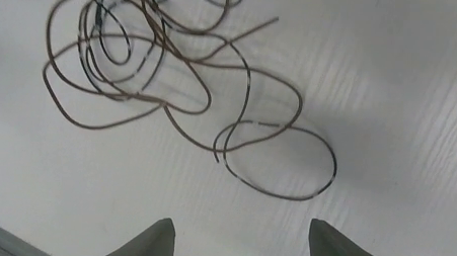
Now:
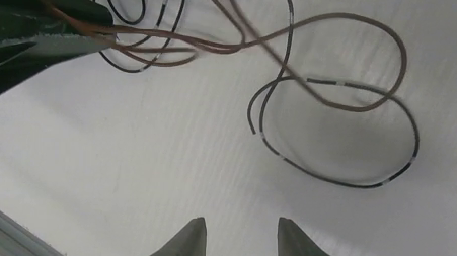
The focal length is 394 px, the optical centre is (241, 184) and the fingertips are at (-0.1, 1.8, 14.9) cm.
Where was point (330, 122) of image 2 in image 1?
[275, 154]
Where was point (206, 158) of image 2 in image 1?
[181, 182]
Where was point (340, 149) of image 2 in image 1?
[283, 173]
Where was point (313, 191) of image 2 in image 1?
[264, 205]
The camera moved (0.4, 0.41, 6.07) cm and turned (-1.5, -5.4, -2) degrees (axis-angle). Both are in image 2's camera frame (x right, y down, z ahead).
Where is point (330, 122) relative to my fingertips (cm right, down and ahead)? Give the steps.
Same point in image 1: (275, 154)
Lens distortion: small
Without the rotation = (275, 154) rotated by (1.5, 5.4, 2) degrees = (314, 145)
Shift in y = 145 - 122 = 23 px
Pixels from centre = 145 - 184 = -39 px
Depth = (focal length * move down - pixels from centre * move ahead) / shift = (394 * 0.41 - (-39) * 6.07) / 23 = (161.54 - (-236.73)) / 23 = 398.27 / 23 = 17.3 cm
Right of the camera = (x - centre x) * depth / focal length = (330 - 241) * 17.3 / 394 = 3.9 cm
Down from the camera = (y - centre y) * depth / focal length = (122 - 184) * 17.3 / 394 = -2.7 cm
Offset = (right, down, depth) - fingertips = (3.9, -2.7, 17.3) - (-0.1, 1.8, 14.9) = (4.0, -4.5, 2.4) cm
Would closing now pinch that exact spot? no
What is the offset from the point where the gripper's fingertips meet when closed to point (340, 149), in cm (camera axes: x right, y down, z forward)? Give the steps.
Same point in image 1: (283, 173)
Lens distortion: small, but the shift is too small to rely on once the turn is undone
Depth by eye ≈ 17.7 cm
Right of the camera = (x - centre x) * depth / focal length = (340 - 241) * 17.7 / 394 = 4.4 cm
Down from the camera = (y - centre y) * depth / focal length = (149 - 184) * 17.7 / 394 = -1.6 cm
Offset = (right, down, depth) - fingertips = (4.4, -1.6, 17.7) - (-0.1, 1.8, 14.9) = (4.5, -3.4, 2.8) cm
Would closing now pinch that exact spot? no
